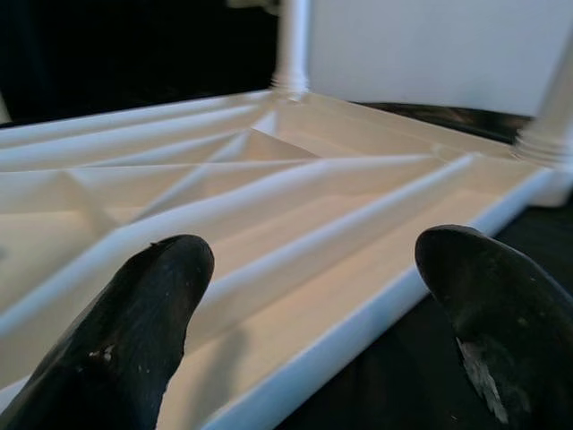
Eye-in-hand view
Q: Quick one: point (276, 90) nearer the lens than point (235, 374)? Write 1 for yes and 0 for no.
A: 0
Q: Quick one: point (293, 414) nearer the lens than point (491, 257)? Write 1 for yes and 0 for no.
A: 0
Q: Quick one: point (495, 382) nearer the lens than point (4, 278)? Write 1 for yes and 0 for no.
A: 1
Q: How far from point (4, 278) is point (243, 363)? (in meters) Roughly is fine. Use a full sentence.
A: The straight-line distance between point (243, 363) and point (4, 278) is 0.15 metres.
